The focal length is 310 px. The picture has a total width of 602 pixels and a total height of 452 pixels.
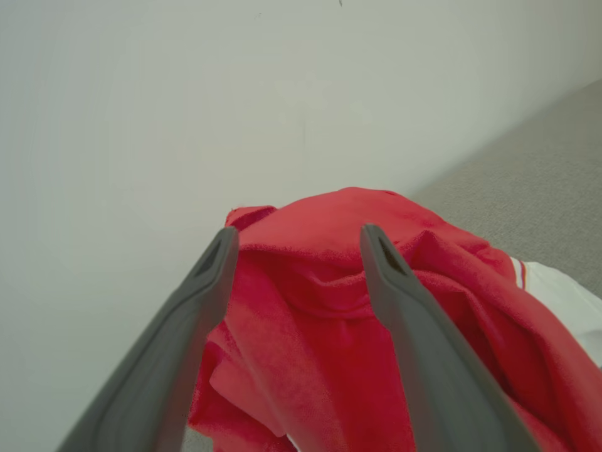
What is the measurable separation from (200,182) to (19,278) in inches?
7.35

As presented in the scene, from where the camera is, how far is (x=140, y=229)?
0.971ft

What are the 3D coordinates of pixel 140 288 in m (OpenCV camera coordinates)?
(-0.176, 0.068, 0.333)

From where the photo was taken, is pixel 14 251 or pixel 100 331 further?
pixel 100 331

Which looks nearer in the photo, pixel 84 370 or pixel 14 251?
pixel 14 251

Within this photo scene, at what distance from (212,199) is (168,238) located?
6.2cm

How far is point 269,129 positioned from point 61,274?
24.3 centimetres

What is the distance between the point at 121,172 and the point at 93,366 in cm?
25.7

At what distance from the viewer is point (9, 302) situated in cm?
27.2

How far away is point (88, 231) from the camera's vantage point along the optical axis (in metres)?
0.273

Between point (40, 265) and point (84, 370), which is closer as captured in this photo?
point (40, 265)

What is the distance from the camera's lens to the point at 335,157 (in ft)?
1.180

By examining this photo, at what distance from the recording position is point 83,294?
0.997 feet

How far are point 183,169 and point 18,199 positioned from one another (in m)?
0.135

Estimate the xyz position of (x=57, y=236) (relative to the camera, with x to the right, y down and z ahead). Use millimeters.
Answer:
(-217, 10, 262)

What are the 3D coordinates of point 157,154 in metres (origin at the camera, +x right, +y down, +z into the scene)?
(-0.128, -0.064, 0.269)

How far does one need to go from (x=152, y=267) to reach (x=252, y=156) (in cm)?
16.0

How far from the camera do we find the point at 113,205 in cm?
27.1

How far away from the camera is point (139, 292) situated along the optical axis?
0.335 metres

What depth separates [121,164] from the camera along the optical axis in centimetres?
26.4

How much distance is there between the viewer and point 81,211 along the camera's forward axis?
0.261 metres
